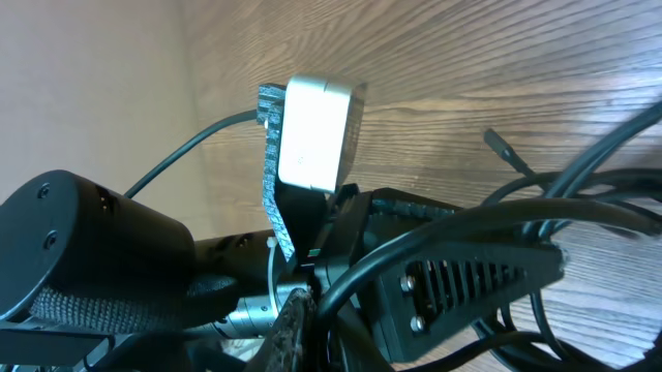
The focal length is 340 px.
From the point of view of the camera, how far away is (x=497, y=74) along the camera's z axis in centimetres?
29.4

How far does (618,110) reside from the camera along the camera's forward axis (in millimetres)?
235

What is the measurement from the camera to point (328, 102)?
4.45 inches

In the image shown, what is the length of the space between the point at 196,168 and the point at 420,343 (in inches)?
35.37

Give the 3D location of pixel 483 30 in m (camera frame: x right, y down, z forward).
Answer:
(0.138, -0.137, 0.296)

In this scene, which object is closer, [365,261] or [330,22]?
[365,261]

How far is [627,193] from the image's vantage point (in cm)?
23.7

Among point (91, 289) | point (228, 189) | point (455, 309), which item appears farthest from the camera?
point (228, 189)

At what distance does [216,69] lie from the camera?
763 millimetres

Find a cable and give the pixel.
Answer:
(486,219)

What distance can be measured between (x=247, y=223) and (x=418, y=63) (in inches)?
21.21

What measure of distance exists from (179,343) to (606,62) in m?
0.332

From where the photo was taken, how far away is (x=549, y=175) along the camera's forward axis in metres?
0.274

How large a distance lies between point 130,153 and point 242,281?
0.834 m

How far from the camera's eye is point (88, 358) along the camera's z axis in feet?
0.473

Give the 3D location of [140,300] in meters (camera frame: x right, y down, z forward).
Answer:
(-0.073, 0.045, 0.129)

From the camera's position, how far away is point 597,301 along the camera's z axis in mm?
263

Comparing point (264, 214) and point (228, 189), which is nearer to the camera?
point (264, 214)
